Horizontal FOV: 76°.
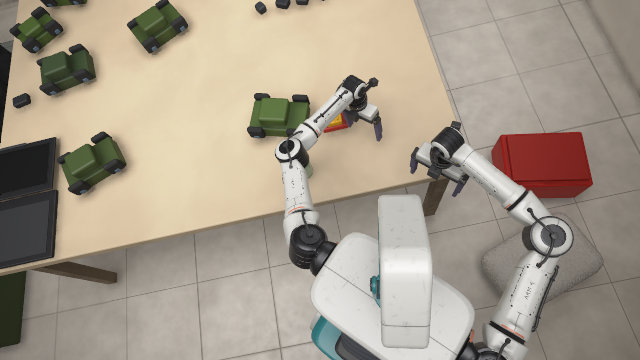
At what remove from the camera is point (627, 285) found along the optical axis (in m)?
1.900

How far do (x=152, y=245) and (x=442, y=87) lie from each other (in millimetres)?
1745

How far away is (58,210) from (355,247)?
1.327 metres

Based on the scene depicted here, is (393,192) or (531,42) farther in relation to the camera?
(531,42)

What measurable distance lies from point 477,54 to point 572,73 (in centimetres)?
52.6

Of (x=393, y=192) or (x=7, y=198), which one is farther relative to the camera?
(x=393, y=192)

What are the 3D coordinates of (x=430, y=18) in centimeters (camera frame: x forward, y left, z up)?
(258.5, -69.9, 102.1)

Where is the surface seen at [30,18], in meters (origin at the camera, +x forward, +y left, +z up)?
(1.914, 1.355, 0.756)

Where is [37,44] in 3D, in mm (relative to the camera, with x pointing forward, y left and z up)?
(1910, 1320, 633)

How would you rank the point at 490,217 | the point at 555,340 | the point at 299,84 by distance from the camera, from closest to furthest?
the point at 299,84 < the point at 555,340 < the point at 490,217

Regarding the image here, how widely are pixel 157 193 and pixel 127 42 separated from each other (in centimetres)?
79.7

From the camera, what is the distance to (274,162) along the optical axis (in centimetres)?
157.3

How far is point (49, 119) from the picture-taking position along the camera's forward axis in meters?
1.800

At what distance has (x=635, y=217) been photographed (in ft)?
6.562

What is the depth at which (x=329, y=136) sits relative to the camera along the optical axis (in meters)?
1.580

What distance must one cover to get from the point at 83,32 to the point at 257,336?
67.08 inches

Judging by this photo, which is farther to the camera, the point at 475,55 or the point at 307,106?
the point at 475,55

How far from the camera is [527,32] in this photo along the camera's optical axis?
2451 millimetres

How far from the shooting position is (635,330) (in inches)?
72.14

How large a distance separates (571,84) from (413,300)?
88.86 inches

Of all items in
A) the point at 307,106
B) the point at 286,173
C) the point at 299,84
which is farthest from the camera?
the point at 299,84

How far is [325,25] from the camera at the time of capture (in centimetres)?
177.3

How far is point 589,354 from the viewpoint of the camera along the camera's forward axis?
182.4 cm
